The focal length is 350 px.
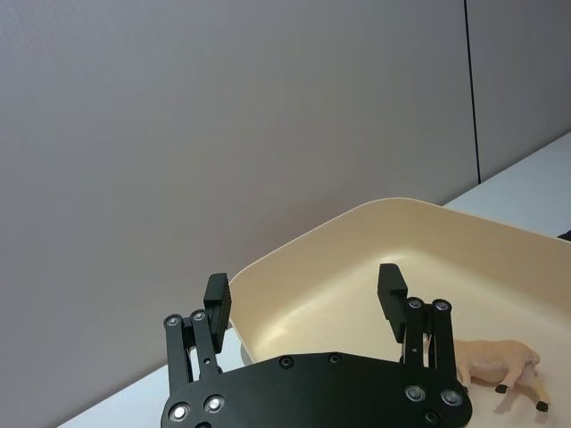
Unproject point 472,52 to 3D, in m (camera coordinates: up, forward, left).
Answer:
(0.215, 0.479, -0.255)

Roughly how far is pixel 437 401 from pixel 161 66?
32.0 centimetres

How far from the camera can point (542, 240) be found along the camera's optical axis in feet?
0.939

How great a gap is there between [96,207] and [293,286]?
21.6cm

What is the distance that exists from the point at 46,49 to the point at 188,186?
6.20 inches

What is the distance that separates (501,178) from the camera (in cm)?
55.4

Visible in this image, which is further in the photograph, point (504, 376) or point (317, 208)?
point (317, 208)

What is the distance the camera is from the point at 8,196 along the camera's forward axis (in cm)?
28.5

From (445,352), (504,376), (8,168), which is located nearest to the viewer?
(445,352)

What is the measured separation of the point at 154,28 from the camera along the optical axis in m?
0.303

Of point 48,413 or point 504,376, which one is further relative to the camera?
point 48,413

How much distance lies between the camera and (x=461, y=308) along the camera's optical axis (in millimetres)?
342

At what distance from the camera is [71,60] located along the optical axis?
282 mm

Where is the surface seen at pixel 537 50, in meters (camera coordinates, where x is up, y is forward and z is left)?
(0.245, 0.538, -0.387)

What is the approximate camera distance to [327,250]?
410 millimetres

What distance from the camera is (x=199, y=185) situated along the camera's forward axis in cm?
35.5

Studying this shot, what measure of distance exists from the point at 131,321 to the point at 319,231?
221mm

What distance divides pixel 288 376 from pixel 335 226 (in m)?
0.301

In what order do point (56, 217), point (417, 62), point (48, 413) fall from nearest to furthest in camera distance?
point (56, 217)
point (48, 413)
point (417, 62)

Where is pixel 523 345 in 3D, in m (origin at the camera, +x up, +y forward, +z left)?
(-0.100, 0.255, -0.173)

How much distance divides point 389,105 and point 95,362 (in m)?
0.438

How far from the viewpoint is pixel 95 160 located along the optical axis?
1.008 ft
